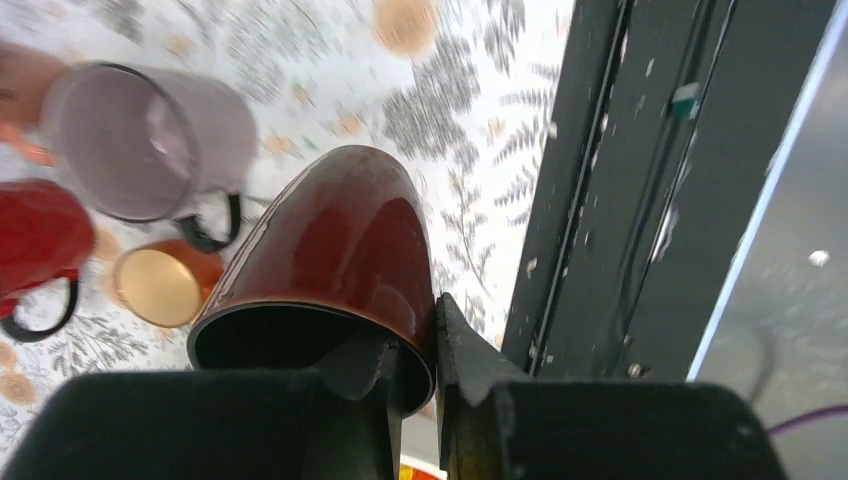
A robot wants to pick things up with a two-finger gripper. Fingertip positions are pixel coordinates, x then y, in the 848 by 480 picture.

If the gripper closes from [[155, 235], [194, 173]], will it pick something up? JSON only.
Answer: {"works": false, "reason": "slips"}

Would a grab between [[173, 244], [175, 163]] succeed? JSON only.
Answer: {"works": true}

